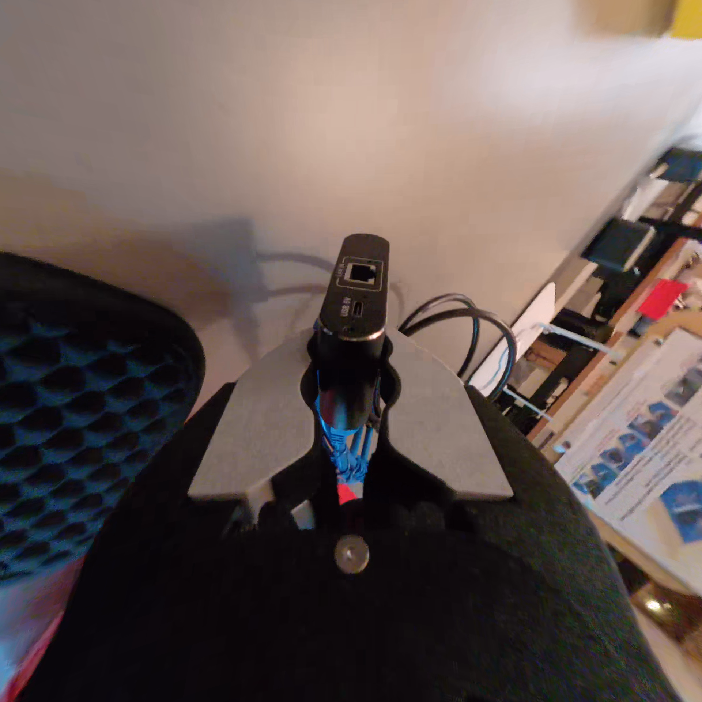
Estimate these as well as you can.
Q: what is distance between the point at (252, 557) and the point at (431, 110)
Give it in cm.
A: 23.8
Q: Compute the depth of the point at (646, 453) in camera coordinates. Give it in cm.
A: 41.1
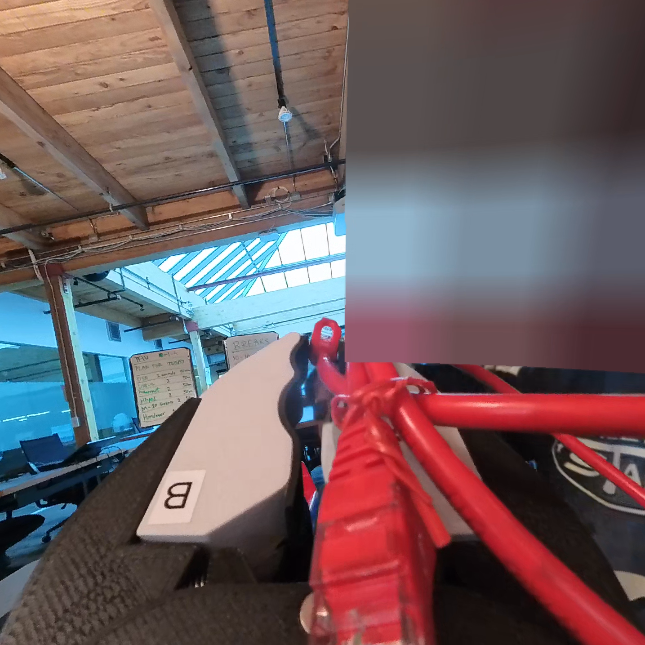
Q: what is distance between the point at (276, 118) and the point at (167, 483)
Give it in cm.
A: 408.9
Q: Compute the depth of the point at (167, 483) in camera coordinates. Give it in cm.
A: 6.9
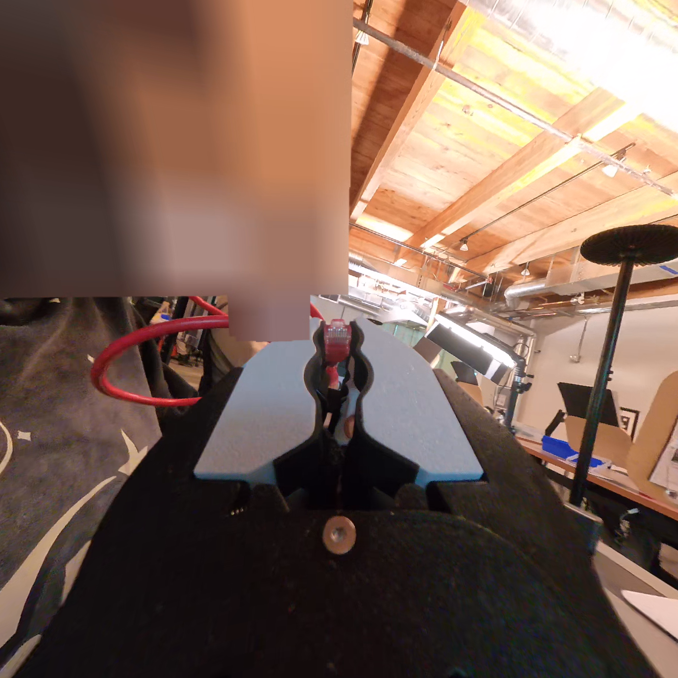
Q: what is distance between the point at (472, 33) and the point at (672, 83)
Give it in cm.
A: 109.4
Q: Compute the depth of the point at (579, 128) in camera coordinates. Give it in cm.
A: 220.0
